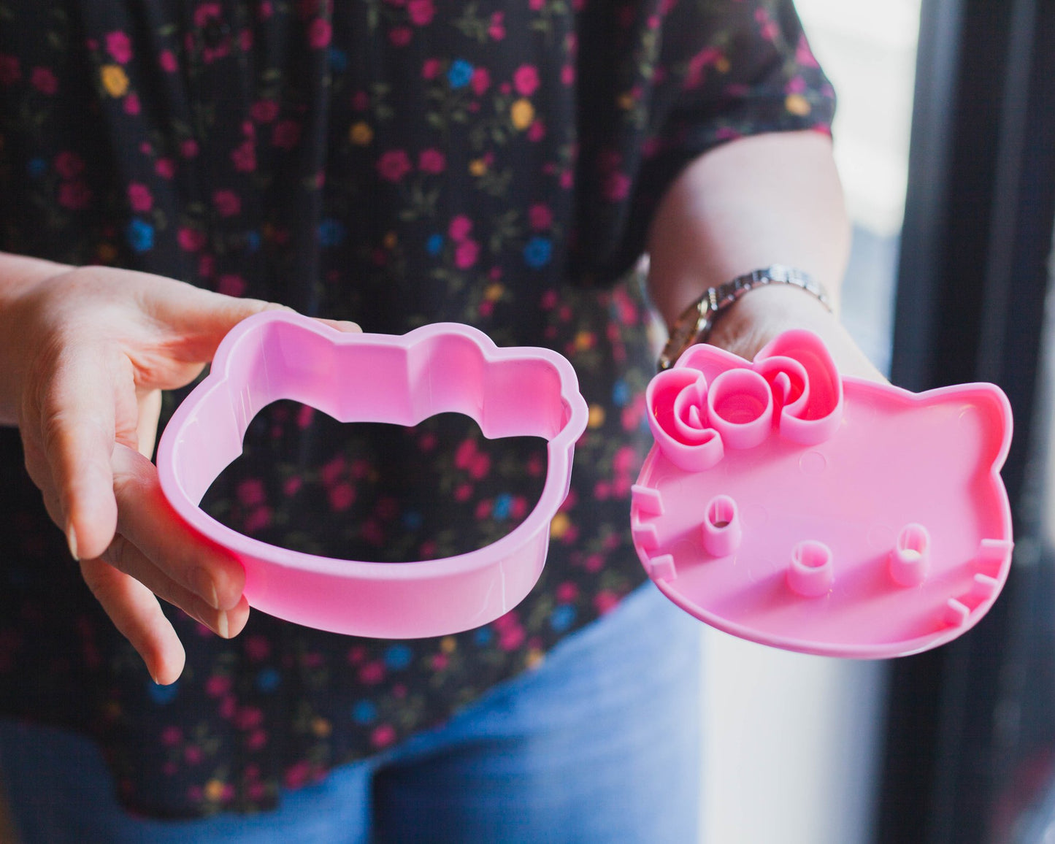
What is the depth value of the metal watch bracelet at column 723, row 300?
That's 47.3 cm.
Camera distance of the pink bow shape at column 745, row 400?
It's about 42.8 cm away.
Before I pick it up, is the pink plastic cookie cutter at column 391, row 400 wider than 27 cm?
no
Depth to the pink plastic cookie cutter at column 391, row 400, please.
Looks like 44.7 cm.
